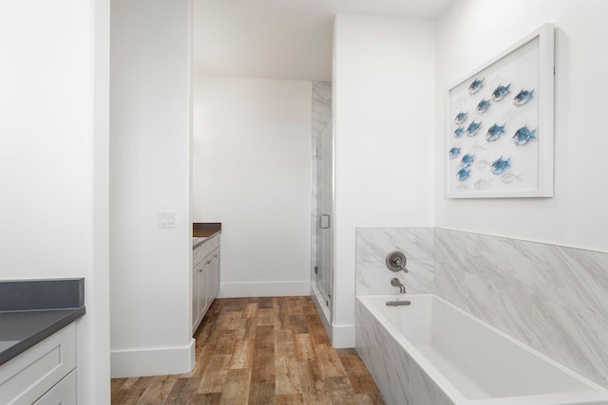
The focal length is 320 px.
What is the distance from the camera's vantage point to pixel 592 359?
1363mm

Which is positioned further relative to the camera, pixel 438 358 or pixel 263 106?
pixel 263 106

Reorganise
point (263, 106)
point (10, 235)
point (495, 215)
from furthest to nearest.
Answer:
point (263, 106) > point (495, 215) > point (10, 235)

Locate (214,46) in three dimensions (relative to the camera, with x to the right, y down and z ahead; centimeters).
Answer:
(-90, -158, 321)

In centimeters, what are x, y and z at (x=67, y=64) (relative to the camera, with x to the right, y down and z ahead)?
(-83, -49, 112)

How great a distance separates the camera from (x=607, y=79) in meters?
1.32

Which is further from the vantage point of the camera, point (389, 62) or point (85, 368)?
point (389, 62)

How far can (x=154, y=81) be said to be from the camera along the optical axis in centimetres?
222

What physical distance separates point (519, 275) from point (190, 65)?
2.50 m

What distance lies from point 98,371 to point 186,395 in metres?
1.00

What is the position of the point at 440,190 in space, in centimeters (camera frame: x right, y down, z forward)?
(114, -10, 266)

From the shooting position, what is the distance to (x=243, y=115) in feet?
13.4

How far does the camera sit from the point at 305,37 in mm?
3051

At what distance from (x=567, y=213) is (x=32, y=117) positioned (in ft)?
7.35

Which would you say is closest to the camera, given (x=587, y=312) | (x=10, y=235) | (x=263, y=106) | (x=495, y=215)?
(x=10, y=235)

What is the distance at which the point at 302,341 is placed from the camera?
9.05 feet

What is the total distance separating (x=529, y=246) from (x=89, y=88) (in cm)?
214

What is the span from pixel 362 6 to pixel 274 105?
1.83 meters

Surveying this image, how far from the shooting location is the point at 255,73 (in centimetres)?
391

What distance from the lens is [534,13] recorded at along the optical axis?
1.70m

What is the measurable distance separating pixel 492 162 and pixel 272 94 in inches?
114

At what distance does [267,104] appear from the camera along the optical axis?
13.5 feet

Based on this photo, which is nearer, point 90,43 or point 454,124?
point 90,43
